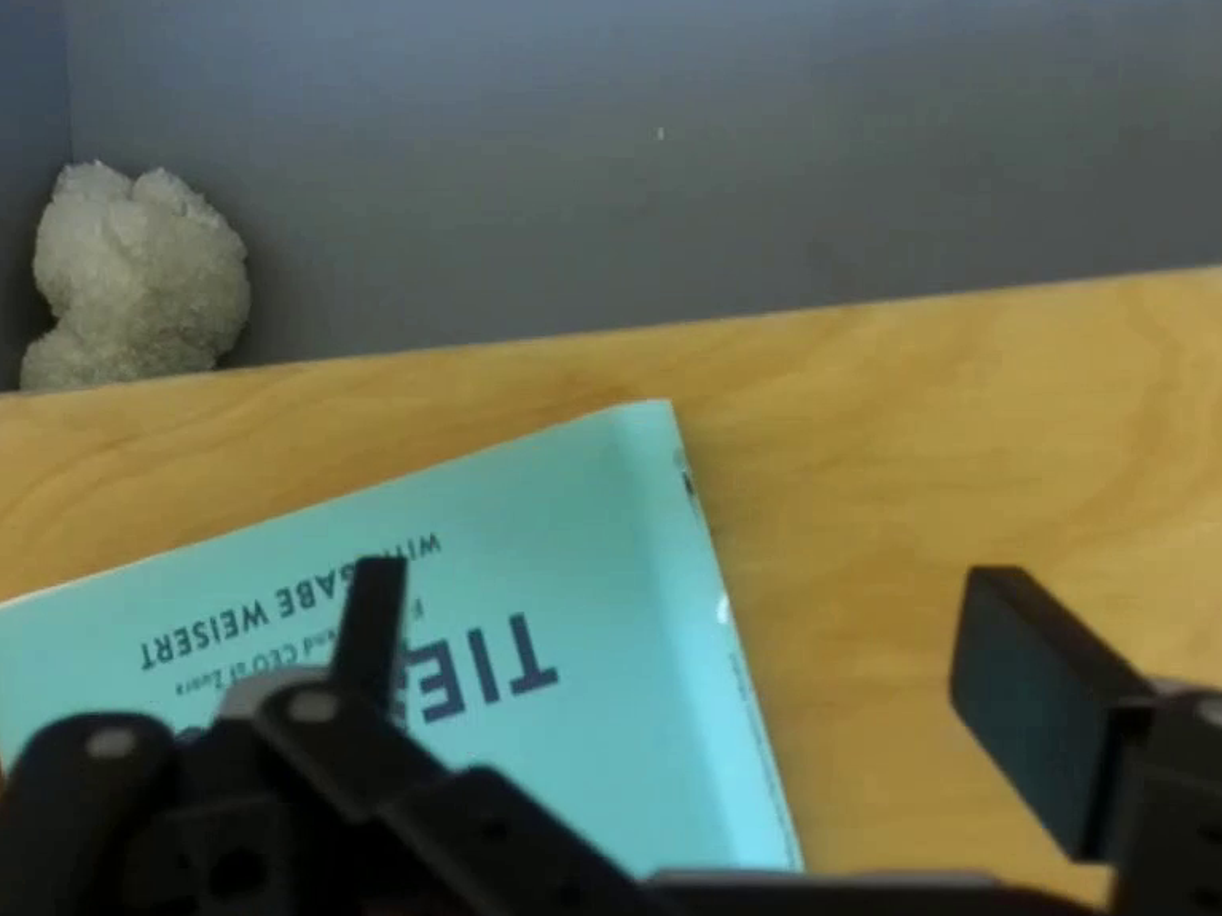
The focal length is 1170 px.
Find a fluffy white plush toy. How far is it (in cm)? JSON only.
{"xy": [141, 274], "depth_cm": 46.5}
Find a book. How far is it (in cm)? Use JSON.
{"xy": [572, 681], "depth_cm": 20.2}
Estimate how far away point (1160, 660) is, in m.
0.189
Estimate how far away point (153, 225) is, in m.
0.473
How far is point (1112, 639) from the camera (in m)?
0.192
